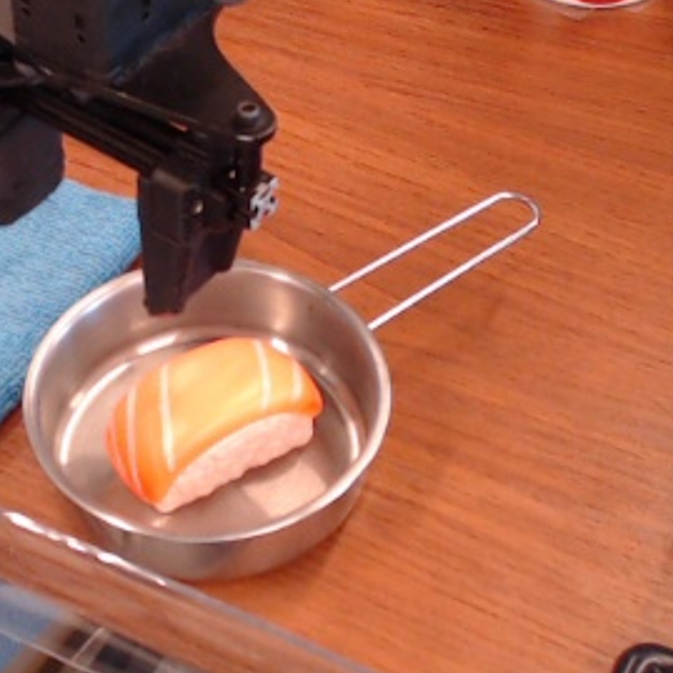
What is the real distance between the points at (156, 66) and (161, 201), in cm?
3.0
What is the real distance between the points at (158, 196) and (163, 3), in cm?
4.3
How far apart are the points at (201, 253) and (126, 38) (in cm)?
6.2
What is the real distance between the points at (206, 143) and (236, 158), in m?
0.008
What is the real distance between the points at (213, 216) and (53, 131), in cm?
6.9
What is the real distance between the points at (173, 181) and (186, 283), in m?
0.03
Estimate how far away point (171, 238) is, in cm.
34.8
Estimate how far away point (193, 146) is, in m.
0.34
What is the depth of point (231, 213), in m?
0.34
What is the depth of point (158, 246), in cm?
35.3
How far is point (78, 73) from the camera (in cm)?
33.8
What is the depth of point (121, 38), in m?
0.33
